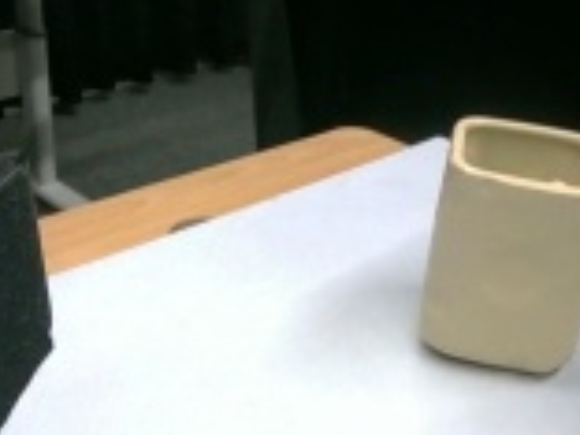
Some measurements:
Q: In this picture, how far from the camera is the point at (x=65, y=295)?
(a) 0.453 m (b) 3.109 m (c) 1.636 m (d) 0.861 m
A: a
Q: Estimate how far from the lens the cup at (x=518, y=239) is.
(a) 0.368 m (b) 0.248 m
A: a
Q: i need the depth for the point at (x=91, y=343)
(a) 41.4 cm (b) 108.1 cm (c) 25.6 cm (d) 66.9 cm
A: a
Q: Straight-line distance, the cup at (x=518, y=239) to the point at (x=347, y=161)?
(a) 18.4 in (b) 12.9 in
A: b
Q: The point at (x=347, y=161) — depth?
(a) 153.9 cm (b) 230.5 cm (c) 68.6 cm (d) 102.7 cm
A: c
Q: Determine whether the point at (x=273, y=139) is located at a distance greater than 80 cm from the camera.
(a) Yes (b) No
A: a
